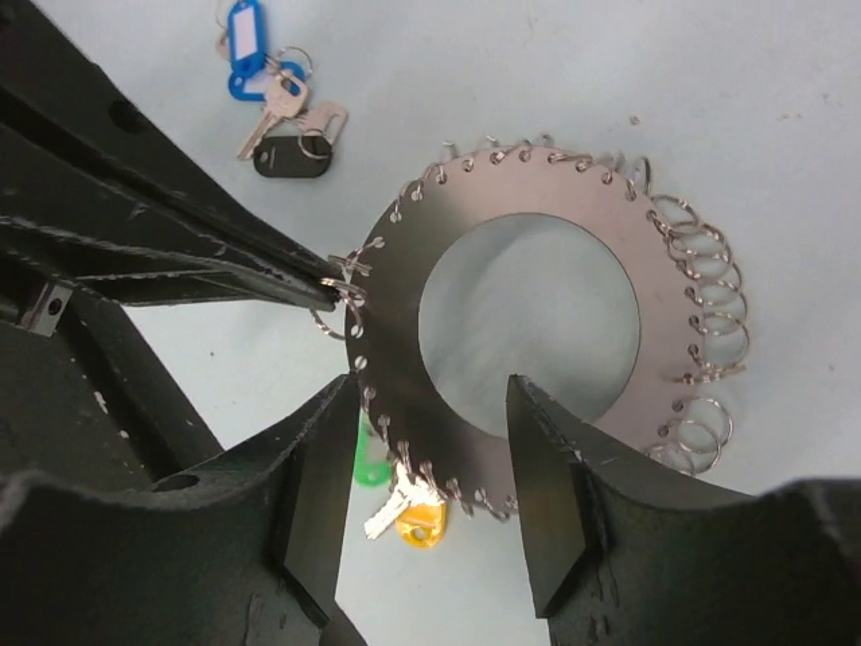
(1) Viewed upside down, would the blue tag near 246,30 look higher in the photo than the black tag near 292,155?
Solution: No.
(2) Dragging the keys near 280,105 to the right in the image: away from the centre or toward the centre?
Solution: Toward the centre.
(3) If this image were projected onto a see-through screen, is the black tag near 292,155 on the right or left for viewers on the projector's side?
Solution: Left.
